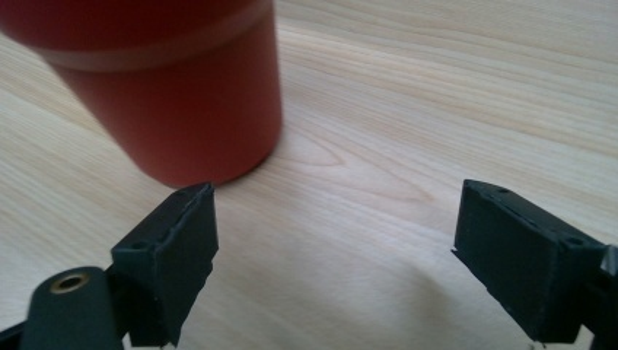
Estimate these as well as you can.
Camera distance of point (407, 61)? Point (407, 61) is at a depth of 0.182 m.
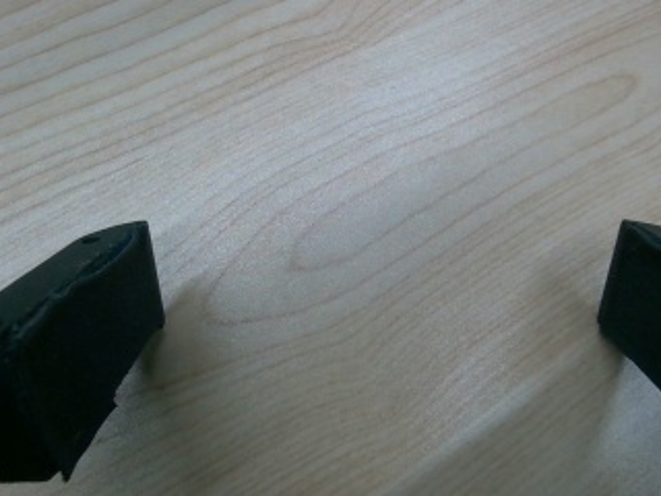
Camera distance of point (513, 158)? Point (513, 158) is at a depth of 0.110 m.
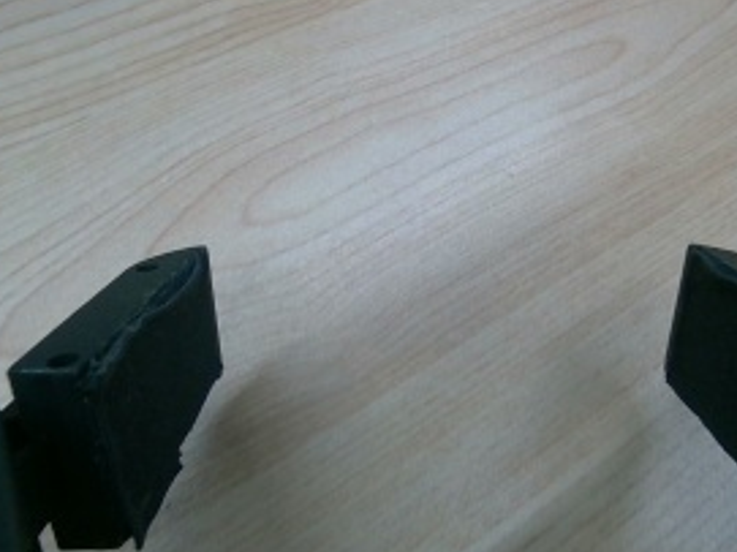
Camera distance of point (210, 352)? Point (210, 352) is at a depth of 0.096 m.
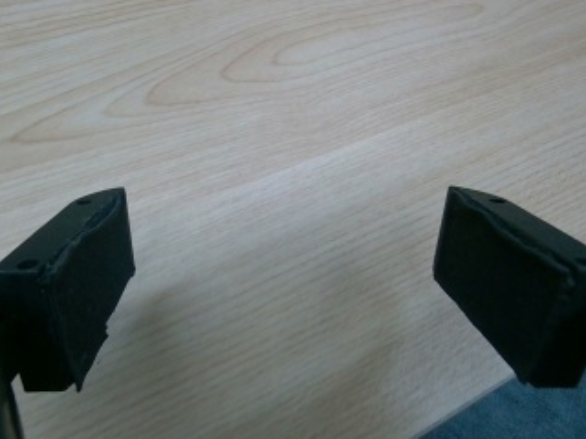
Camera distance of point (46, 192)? Point (46, 192) is at a depth of 0.117 m.
